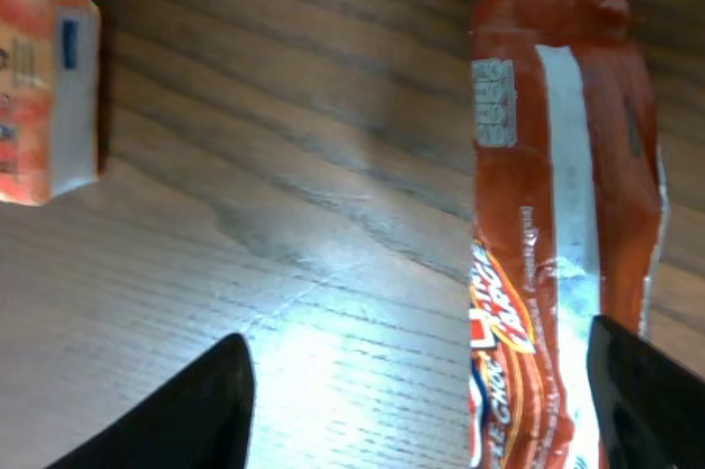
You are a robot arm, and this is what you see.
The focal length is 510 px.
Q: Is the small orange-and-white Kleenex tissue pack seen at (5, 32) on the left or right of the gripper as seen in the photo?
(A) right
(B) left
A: (B) left
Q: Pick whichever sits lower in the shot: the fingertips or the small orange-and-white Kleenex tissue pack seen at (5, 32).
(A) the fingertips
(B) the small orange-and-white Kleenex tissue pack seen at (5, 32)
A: (A) the fingertips
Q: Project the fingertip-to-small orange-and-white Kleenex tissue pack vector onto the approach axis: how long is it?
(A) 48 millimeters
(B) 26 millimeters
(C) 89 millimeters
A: (A) 48 millimeters
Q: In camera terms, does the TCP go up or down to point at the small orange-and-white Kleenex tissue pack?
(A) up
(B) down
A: (A) up
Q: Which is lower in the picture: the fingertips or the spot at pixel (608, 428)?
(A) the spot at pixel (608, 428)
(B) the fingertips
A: (A) the spot at pixel (608, 428)
